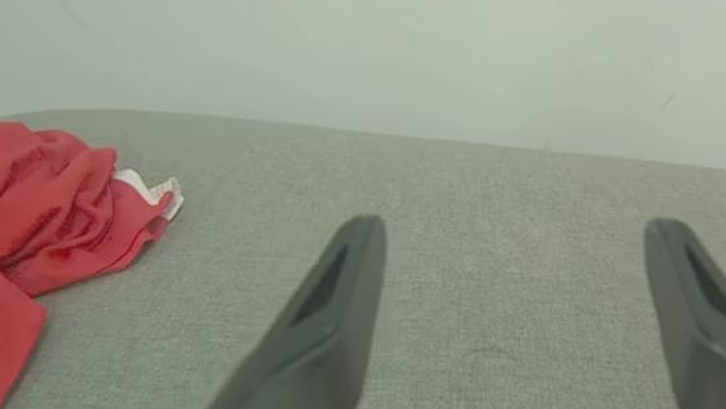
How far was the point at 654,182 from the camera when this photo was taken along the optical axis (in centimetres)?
42.4

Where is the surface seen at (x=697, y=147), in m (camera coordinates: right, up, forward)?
(0.362, 0.064, 0.645)

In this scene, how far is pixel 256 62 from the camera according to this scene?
0.663 m

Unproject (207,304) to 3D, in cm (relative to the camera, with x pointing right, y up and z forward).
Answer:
(-6.6, -4.4, 30.0)

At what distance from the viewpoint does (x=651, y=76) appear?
61.8 centimetres

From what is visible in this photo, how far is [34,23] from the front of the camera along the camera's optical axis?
0.673 meters

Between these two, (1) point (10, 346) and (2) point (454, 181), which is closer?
(1) point (10, 346)

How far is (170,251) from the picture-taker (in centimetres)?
33.6

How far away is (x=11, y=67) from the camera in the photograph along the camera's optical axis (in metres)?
0.697

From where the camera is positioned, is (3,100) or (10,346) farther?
(3,100)

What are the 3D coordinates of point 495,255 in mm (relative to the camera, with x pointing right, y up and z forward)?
(70, -26, 329)

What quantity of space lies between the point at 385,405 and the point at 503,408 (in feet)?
0.151

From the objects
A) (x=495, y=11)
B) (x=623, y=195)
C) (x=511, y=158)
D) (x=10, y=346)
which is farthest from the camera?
(x=495, y=11)

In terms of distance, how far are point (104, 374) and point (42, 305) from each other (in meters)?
0.057

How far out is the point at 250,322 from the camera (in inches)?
11.36

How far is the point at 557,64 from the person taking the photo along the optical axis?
0.625m

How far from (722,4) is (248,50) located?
467 millimetres

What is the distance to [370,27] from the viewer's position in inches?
24.89

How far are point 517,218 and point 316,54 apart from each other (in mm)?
351

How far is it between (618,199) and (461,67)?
0.939 ft

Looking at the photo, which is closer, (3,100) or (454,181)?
(454,181)

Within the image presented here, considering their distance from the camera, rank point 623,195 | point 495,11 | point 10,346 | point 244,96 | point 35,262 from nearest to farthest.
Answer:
point 10,346, point 35,262, point 623,195, point 495,11, point 244,96

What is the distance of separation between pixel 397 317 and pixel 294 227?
9.0cm
